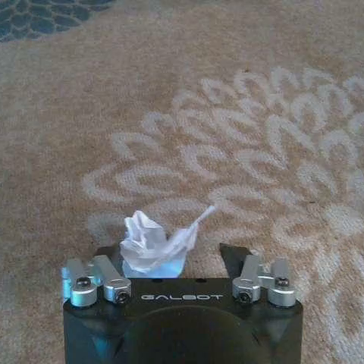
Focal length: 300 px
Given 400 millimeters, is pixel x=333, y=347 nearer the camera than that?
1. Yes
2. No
1.
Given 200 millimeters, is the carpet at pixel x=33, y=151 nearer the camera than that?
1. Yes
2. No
2.
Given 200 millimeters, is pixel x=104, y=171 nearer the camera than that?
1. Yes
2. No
2.
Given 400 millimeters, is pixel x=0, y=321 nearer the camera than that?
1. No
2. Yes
2.
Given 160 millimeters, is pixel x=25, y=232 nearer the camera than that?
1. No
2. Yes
1.
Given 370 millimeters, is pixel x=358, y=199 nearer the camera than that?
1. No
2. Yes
2.
